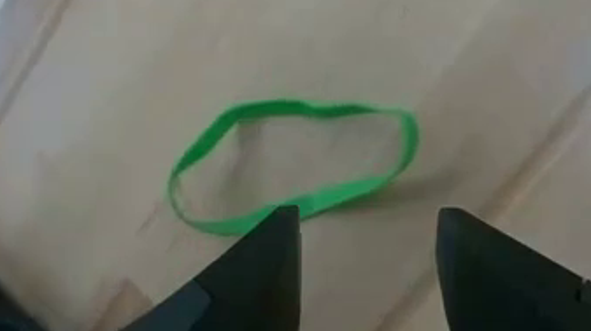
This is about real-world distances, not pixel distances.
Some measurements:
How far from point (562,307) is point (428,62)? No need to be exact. 10 cm
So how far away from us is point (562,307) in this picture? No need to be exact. 7 cm
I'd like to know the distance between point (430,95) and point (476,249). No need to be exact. 7 cm
